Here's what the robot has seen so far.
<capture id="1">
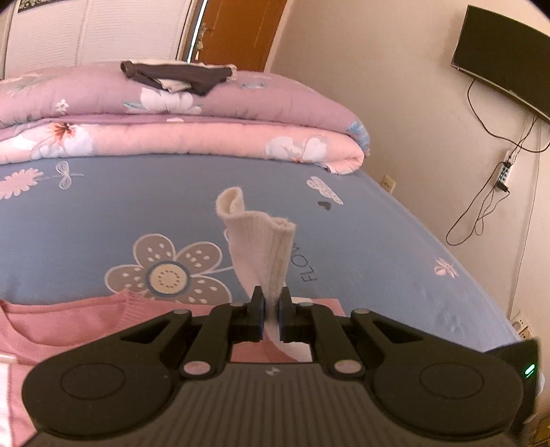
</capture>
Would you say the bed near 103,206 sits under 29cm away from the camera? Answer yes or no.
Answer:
no
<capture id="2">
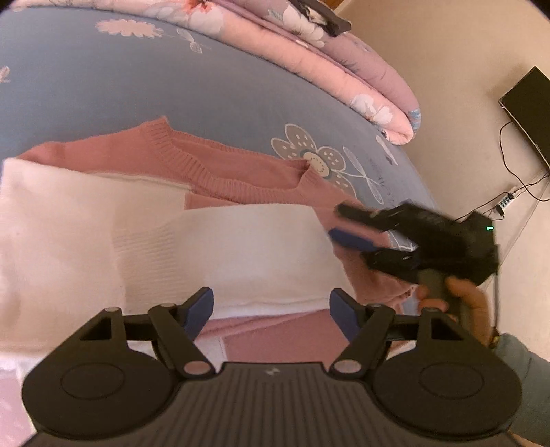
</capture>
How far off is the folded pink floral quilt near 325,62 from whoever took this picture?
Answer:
approximately 60.1cm
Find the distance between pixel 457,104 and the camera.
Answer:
approximately 116.3cm
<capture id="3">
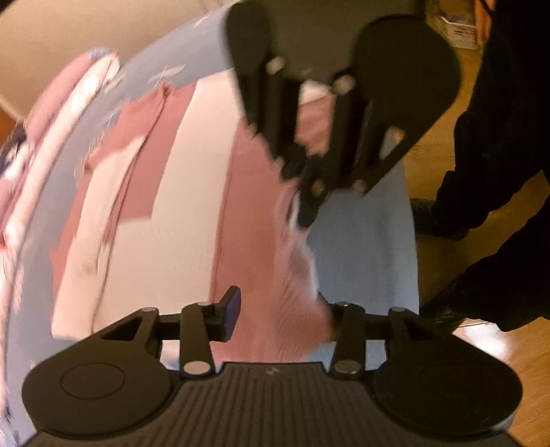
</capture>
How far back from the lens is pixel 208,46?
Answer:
approximately 50.2cm
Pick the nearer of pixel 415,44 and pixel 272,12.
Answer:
pixel 415,44
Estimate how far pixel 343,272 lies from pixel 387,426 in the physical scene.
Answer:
approximately 16.7cm
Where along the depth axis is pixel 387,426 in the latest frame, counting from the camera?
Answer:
approximately 3.7cm
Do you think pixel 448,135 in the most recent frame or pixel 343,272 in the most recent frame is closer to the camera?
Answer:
pixel 343,272 in the most recent frame
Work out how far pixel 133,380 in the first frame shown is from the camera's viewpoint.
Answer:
approximately 5.0cm
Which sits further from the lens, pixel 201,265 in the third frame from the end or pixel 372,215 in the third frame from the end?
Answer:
pixel 372,215 in the third frame from the end
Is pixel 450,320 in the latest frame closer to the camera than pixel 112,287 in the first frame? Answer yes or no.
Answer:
no
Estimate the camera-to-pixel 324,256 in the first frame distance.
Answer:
approximately 45.2cm
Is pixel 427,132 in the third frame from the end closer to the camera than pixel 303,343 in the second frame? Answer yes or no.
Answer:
no
